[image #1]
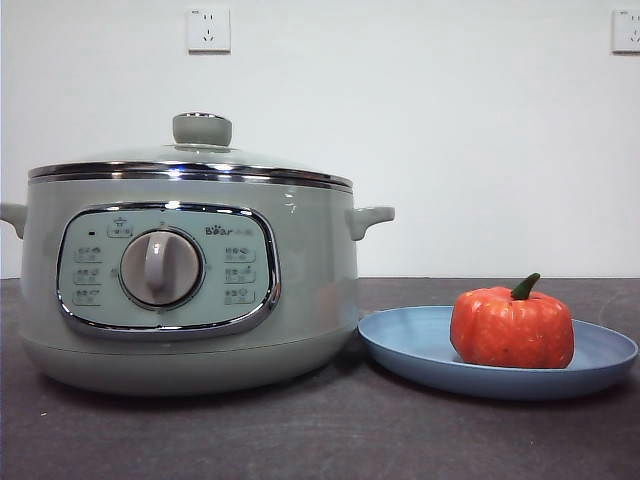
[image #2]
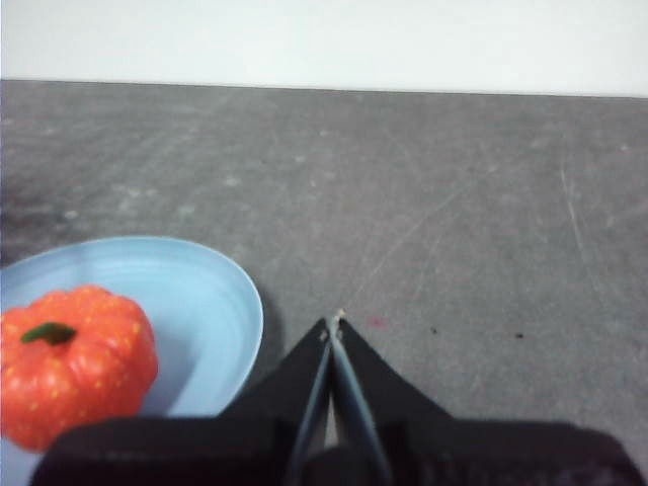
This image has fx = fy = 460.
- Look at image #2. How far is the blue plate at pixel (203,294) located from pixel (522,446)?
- 28.4 cm.
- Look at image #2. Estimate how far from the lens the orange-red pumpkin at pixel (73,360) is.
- 20.3 cm.
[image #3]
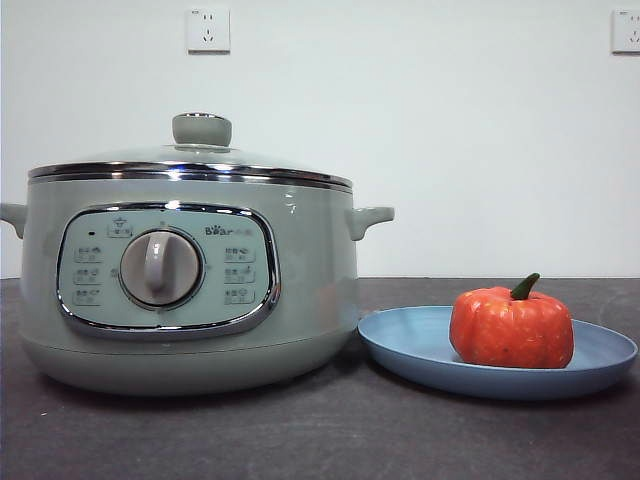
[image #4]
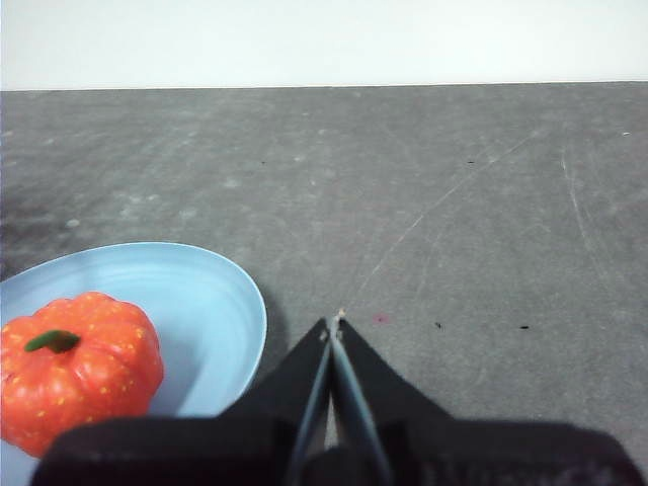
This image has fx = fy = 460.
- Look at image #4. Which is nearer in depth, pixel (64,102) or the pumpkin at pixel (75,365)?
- The pumpkin at pixel (75,365).
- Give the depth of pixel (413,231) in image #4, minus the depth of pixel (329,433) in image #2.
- 15.0 cm.
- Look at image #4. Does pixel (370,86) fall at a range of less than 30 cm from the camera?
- No.
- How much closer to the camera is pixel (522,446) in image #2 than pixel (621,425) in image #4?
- 17.7 cm.
